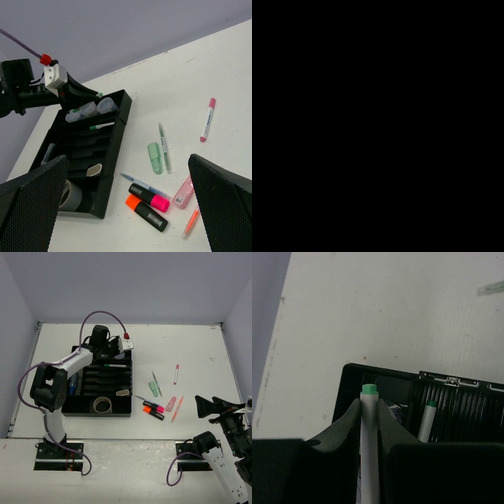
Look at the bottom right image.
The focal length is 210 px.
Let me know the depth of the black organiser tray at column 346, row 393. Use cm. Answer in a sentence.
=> The black organiser tray at column 346, row 393 lies at roughly 24.3 centimeters from the camera.
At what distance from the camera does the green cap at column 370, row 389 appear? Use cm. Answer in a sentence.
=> The green cap at column 370, row 389 has a depth from the camera of 14.9 centimeters.
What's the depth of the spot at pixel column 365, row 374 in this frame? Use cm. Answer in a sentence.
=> The distance from the camera to the spot at pixel column 365, row 374 is 25.7 centimeters.
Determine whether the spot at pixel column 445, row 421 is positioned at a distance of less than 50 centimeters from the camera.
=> yes
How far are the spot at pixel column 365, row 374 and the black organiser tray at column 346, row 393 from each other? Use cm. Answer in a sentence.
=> The vector from the spot at pixel column 365, row 374 to the black organiser tray at column 346, row 393 has a length of 3.5 centimeters.
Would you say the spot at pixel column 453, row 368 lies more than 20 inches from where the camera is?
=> no
